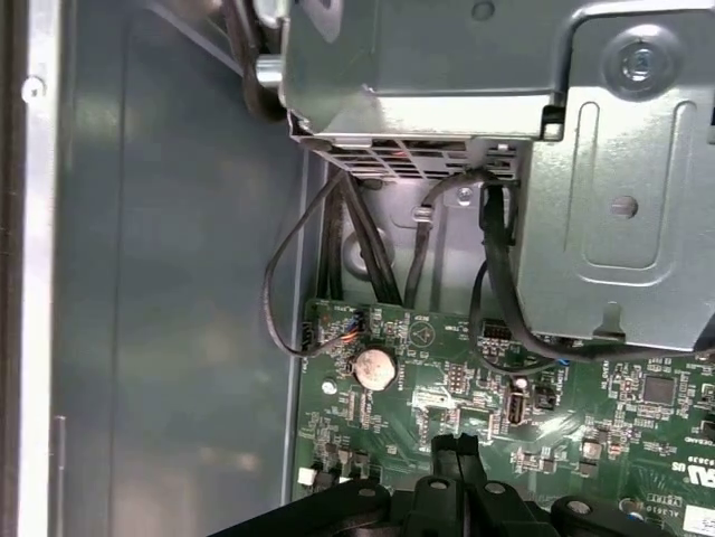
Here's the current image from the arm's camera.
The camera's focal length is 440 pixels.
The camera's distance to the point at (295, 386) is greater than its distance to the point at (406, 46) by 4.0 inches.
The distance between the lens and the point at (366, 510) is 3.9 inches.
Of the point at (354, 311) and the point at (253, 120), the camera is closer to the point at (253, 120).
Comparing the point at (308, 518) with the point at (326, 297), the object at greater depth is the point at (326, 297).
